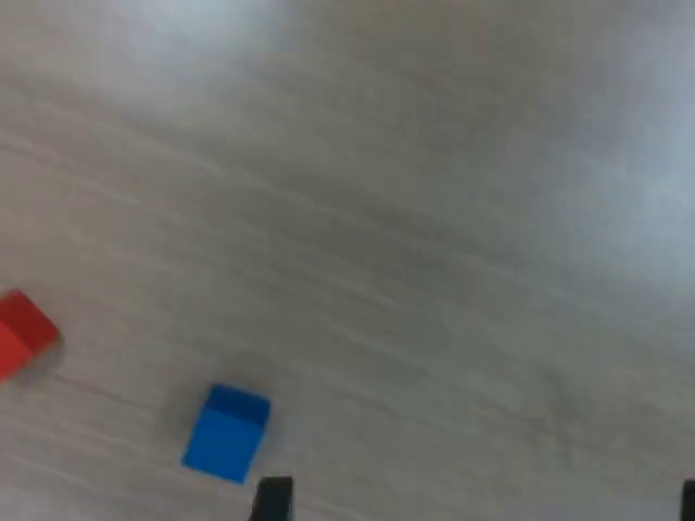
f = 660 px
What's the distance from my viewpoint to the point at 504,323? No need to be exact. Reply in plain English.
The distance between the camera and the point at 504,323 comes out to 27 cm.
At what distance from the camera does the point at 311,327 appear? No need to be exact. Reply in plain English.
The camera sees the point at 311,327 at a depth of 27 cm.
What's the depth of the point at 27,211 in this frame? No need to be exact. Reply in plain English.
The point at 27,211 is at a depth of 26 cm.
